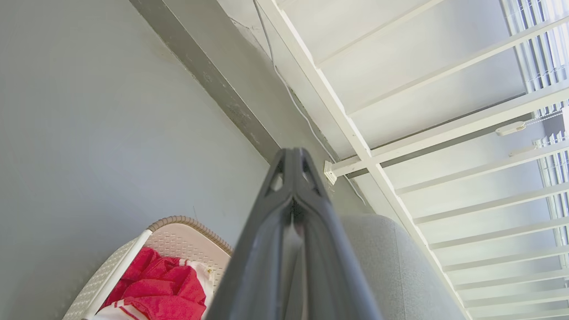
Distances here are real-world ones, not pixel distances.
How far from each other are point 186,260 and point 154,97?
1.190ft

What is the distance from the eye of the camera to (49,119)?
0.416 m

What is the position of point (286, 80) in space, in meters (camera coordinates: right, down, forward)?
(0.010, -0.319, 1.064)

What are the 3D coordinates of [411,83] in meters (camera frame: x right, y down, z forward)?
(0.372, -0.224, 0.776)

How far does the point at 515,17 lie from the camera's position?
67.5cm

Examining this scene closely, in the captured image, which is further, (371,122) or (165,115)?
(371,122)

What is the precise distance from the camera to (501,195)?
1.092 metres

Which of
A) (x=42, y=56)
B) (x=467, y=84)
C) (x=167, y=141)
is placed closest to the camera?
(x=42, y=56)

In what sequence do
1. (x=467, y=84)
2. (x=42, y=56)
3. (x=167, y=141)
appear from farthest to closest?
(x=467, y=84) > (x=167, y=141) > (x=42, y=56)

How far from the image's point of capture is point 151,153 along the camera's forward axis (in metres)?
0.551

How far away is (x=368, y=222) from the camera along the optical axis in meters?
0.696

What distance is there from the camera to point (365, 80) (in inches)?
40.34

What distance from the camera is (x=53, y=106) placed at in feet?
1.397

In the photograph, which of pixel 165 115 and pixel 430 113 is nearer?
pixel 165 115

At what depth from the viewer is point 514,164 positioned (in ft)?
2.900

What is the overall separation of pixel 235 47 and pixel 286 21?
18.6cm

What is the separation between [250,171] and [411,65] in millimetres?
690

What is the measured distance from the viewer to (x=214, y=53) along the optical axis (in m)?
0.708

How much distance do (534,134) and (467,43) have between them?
0.382m

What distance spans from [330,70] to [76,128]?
2.740 feet

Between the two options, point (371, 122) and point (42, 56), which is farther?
point (371, 122)

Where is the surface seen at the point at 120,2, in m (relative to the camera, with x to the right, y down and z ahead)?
(-0.389, -0.374, 0.597)

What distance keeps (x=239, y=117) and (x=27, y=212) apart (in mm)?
521
